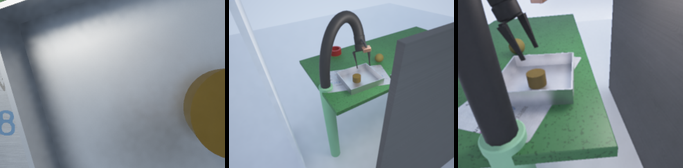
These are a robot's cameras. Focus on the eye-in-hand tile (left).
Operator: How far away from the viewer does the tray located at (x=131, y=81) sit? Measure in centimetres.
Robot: approx. 21.7 centimetres
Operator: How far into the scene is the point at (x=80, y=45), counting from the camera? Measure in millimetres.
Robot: approx. 222 millimetres
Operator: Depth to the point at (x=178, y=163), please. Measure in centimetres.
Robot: approx. 21.4 centimetres
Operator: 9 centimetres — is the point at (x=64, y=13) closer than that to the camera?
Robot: no
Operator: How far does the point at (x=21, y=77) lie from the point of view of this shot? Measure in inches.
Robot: approx. 8.1 inches
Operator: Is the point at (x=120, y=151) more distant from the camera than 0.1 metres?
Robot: yes
